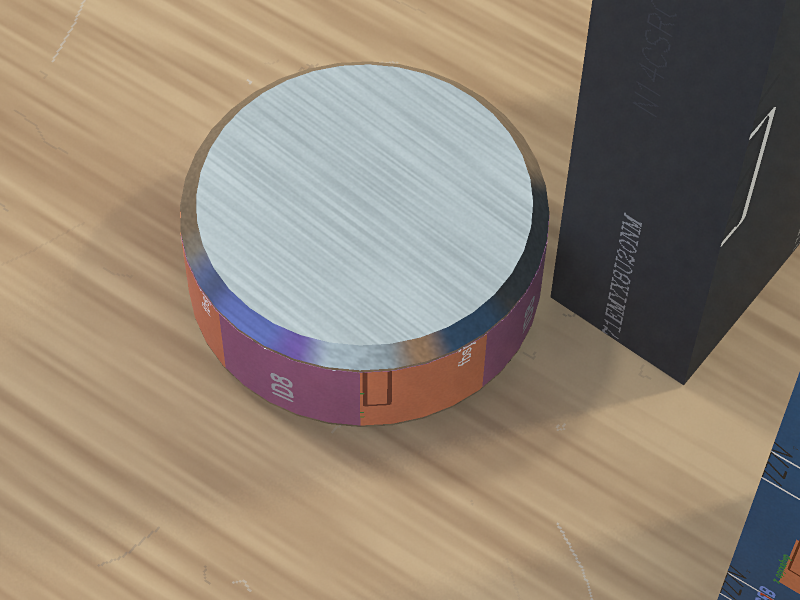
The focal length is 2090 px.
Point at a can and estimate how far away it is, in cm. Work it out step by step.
Position in the image: (364, 242)
Endpoints: (180, 227), (544, 260)
Apparent span = sqrt((544 - 180)^2 + (260 - 227)^2) = 365 px
True span: about 8.3 cm
Distance from the camera = focal length * true span / apparent span = 2090 * 8.3 / 365 = 47.5 cm
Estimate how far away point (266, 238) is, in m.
0.471
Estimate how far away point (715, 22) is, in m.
0.387
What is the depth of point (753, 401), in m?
0.491
